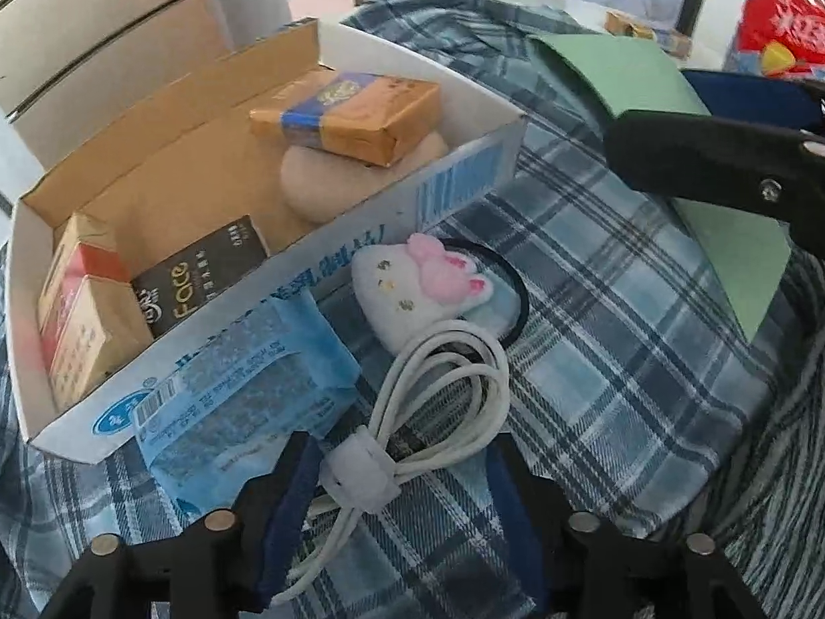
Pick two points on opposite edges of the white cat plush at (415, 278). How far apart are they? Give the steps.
True size ≈ 2.9 cm
Edges: (396, 245), (440, 320)
Size in pixels = √((440 − 396)² + (320 − 245)²) = 87 px
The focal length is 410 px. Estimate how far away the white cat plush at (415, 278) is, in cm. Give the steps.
Distance = focal length × true size / size in pixels = 410 × 2.9 / 87 = 13.7 cm
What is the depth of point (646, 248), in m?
0.17
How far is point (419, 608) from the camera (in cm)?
10.9
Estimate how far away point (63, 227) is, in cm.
19.5
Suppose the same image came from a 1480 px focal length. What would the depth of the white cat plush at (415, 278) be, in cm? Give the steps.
Distance = focal length × true size / size in pixels = 1480 × 2.9 / 87 = 49.3 cm
